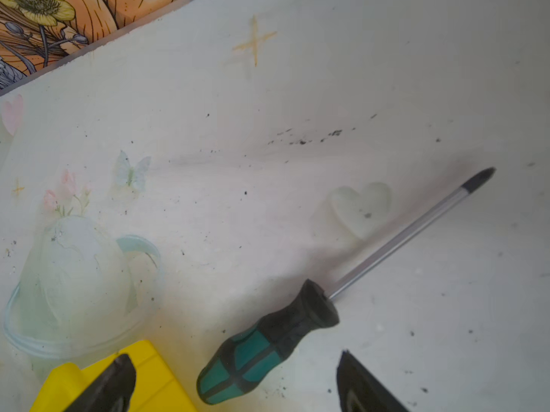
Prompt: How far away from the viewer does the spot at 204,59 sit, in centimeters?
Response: About 20.7 cm.

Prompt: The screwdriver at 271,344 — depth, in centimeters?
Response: Maybe 14.8 cm.

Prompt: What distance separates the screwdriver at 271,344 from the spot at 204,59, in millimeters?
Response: It's about 205 mm.

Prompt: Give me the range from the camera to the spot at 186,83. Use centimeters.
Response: About 21.1 cm from the camera.

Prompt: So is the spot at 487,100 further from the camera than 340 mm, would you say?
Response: Nope

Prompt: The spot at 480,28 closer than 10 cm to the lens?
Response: Nope

